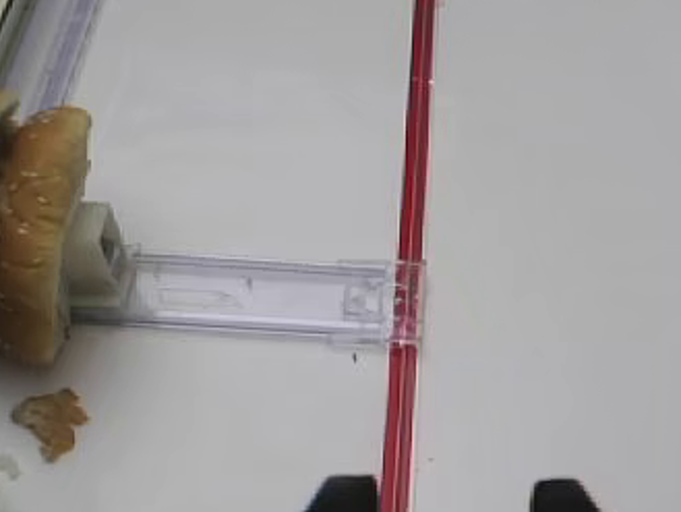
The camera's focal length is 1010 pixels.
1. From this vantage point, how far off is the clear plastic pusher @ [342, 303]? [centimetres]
~40.4 centimeters
